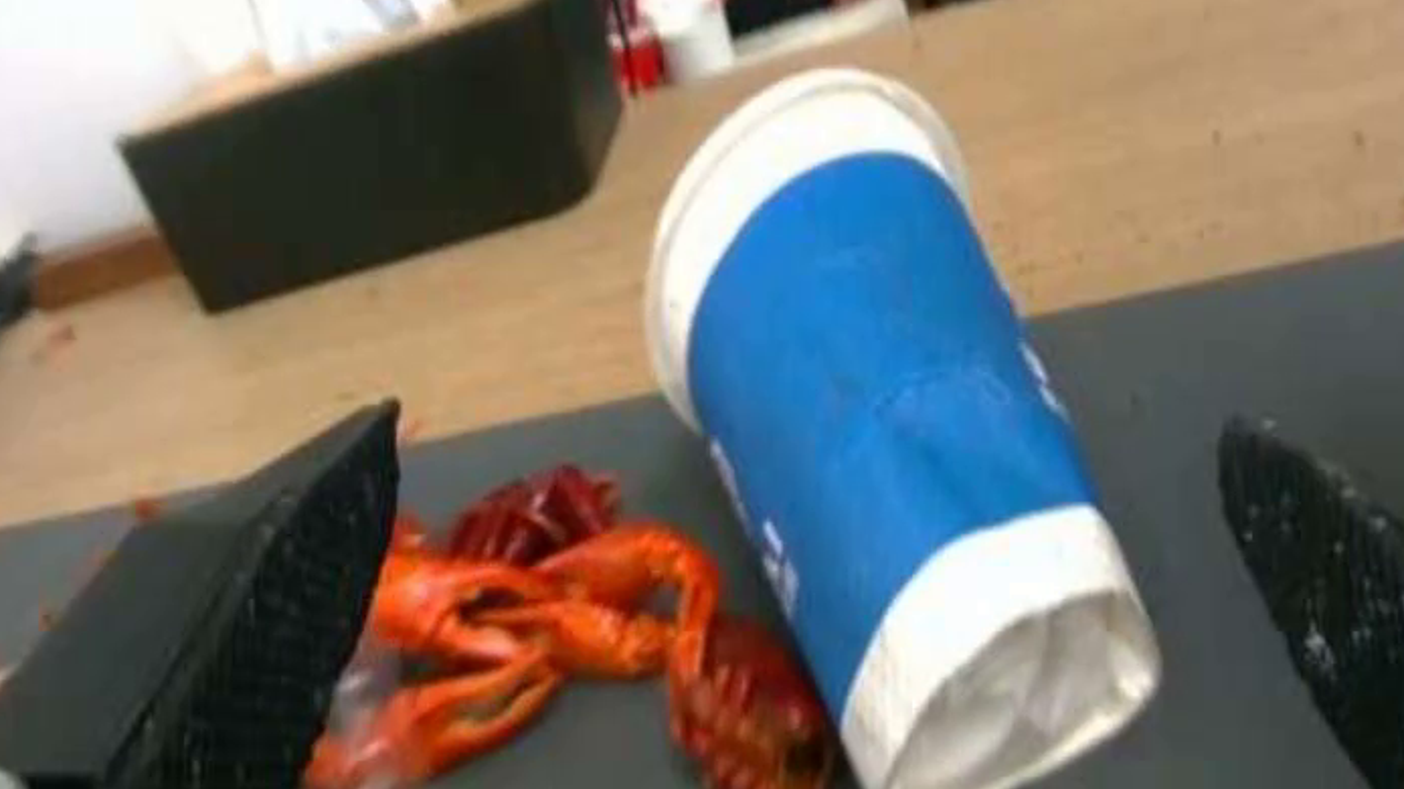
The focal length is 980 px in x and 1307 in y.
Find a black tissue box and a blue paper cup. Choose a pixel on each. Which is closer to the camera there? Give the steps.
Black tissue box: at (375, 134), depth ≈ 46.8 cm
Blue paper cup: at (893, 452), depth ≈ 19.2 cm
Comparison: 19.2 < 46.8
Closer: blue paper cup
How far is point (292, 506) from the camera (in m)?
0.094
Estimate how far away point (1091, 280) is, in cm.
31.6
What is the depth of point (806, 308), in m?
0.215
